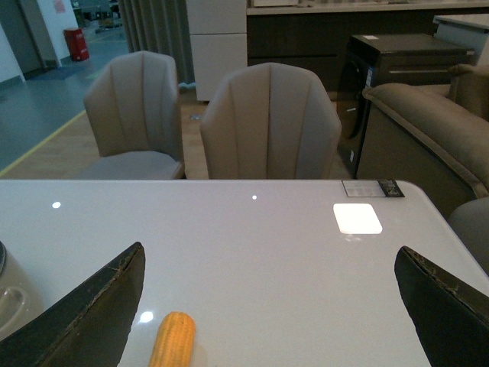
- in-plane offset from the gripper's centerline to the corn: left: 98 mm / down: 292 mm
- fingers to the corn forward along the approach axis: 155 mm
